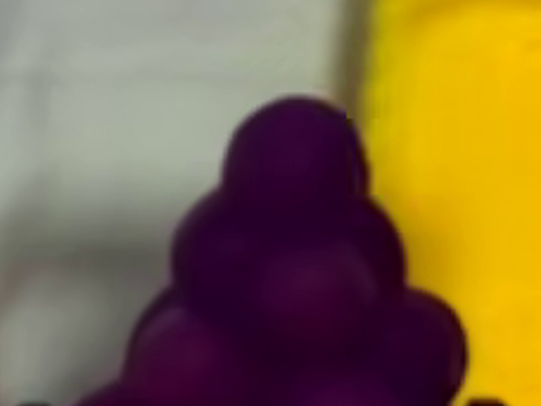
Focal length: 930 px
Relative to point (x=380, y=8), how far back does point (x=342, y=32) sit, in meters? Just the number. 0.106
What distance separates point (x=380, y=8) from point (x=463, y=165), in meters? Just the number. 0.113
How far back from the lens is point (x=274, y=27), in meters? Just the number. 0.393
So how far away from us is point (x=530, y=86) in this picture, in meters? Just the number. 0.388
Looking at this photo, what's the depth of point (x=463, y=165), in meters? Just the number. 0.381
